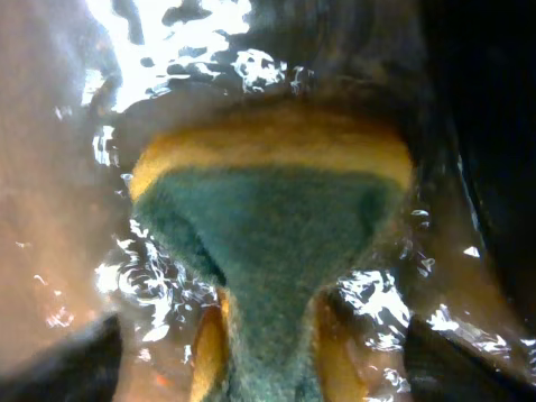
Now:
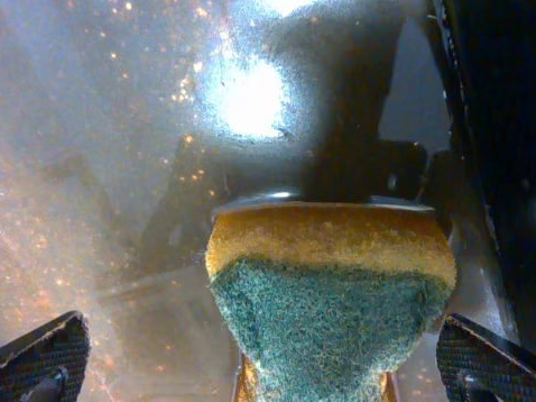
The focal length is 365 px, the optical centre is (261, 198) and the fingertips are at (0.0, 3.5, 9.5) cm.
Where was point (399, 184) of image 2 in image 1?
[354, 83]
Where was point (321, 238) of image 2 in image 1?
[260, 143]
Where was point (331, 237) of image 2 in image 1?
[268, 140]
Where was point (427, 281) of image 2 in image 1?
[378, 180]
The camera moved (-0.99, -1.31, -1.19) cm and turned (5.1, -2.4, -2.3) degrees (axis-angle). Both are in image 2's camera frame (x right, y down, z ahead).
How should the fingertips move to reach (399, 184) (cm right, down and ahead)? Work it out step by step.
In image 1: (354, 83)
Lens distortion: small
Corrected for the turn = (354, 83) rotated by (-5.1, 2.4, 2.3) degrees = (372, 121)
Disparity in y = 121 - 184 = -63 px
Pixels from centre = 121 - 198 = -77 px
Depth = (focal length * move down - pixels from centre * move ahead) / disparity = (365 * (-1.31) - (-77) * (-1.19)) / (-63) = (-478.15 - 91.63) / (-63) = -569.78 / (-63) = 9.0 cm
Right of the camera = (x - centre x) * depth / focal length = (399 - 261) * 9.0 / 365 = 3.4 cm
Down from the camera = (y - centre y) * depth / focal length = (184 - 198) * 9.0 / 365 = -0.3 cm
From the fingertips = (right, down, depth) - fingertips = (3.4, -0.3, 9.0) - (0.0, 3.5, 9.5) = (3.4, -3.8, -0.5) cm
Between the fingers? no
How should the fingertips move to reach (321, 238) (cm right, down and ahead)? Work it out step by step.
In image 1: (260, 143)
Lens distortion: small
Corrected for the turn = (260, 143) rotated by (-5.1, 2.4, 2.3) degrees = (277, 176)
Disparity in y = 176 - 238 = -62 px
Pixels from centre = 176 - 198 = -22 px
Depth = (focal length * move down - pixels from centre * move ahead) / disparity = (365 * (-1.31) - (-22) * (-1.19)) / (-62) = (-478.15 - 26.18) / (-62) = -504.33 / (-62) = 8.1 cm
Right of the camera = (x - centre x) * depth / focal length = (321 - 261) * 8.1 / 365 = 1.3 cm
Down from the camera = (y - centre y) * depth / focal length = (238 - 198) * 8.1 / 365 = 0.9 cm
From the fingertips = (right, down, depth) - fingertips = (1.3, 0.9, 8.1) - (0.0, 3.5, 9.5) = (1.3, -2.6, -1.4) cm
Between the fingers? no
